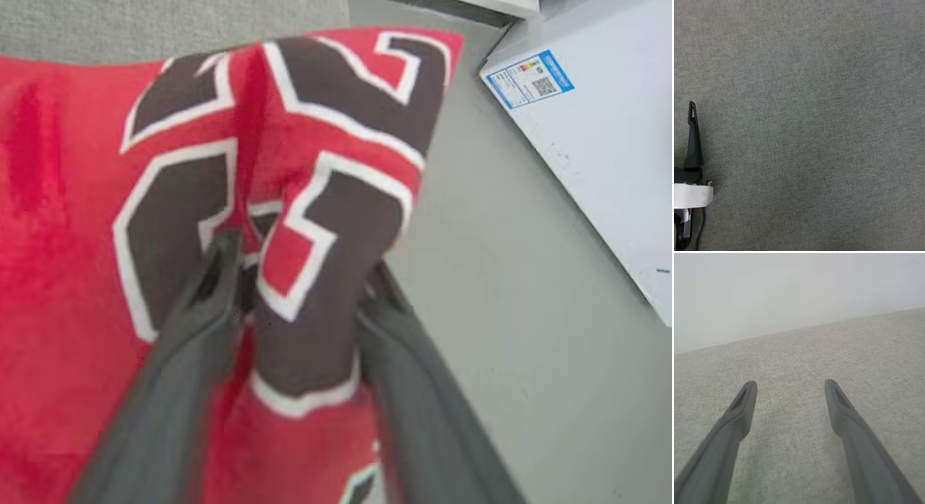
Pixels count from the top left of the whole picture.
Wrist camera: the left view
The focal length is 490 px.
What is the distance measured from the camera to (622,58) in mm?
728

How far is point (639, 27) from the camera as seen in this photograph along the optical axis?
68.5 cm

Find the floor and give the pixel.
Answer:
(522, 338)

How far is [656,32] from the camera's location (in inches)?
26.69

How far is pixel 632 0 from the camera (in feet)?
2.170

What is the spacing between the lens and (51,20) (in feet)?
0.511

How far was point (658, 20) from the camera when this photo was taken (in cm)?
66.5

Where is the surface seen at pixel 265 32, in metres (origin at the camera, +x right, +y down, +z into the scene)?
(-0.031, -0.099, 0.206)

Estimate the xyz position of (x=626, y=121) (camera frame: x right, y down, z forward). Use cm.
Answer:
(46.7, -21.2, 79.8)

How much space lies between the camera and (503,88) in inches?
31.87

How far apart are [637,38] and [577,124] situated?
173 mm

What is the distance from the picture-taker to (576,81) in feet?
2.594

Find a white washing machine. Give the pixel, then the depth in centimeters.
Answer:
[620,159], 83.8 centimeters

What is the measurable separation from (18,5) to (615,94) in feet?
2.795
